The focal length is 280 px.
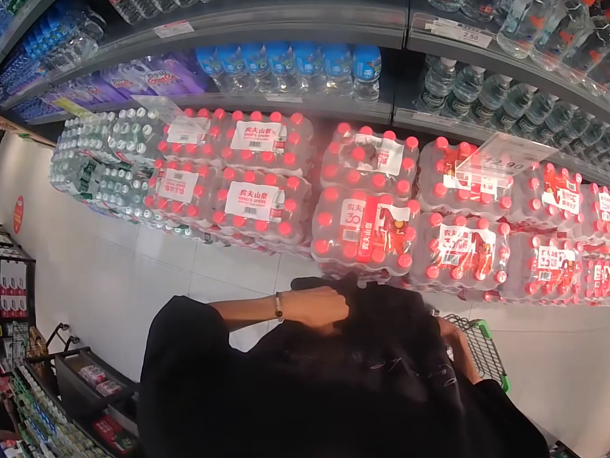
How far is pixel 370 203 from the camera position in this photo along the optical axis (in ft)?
1.93

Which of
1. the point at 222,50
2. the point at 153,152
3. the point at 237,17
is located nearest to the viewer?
the point at 237,17

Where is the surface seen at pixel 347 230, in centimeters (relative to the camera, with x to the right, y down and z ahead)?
(8.9, 0.3, 58.9)

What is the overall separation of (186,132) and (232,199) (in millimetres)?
280

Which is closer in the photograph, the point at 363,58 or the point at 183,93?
the point at 363,58

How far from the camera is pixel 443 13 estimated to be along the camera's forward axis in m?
0.36

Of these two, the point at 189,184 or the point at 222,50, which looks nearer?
the point at 222,50

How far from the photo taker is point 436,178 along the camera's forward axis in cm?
59.8

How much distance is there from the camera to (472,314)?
4.497 ft

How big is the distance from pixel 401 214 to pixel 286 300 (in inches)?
12.03

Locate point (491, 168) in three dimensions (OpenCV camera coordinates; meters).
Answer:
(0.449, -0.146, 0.557)

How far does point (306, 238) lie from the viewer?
31.63 inches

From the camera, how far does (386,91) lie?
63.9cm

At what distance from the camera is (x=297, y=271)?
5.408ft

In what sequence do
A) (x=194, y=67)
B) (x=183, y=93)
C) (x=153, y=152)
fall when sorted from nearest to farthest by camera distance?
(x=194, y=67) → (x=183, y=93) → (x=153, y=152)

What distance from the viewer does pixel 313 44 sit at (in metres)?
0.49

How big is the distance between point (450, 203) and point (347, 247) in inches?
10.73

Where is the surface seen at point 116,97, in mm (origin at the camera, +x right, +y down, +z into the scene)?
(-684, -448, 745)

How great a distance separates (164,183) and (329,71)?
55.2 centimetres

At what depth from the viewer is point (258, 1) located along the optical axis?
430 mm

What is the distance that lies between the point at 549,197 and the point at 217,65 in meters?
0.91

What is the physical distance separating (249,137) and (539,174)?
2.615 feet

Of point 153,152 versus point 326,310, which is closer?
point 326,310
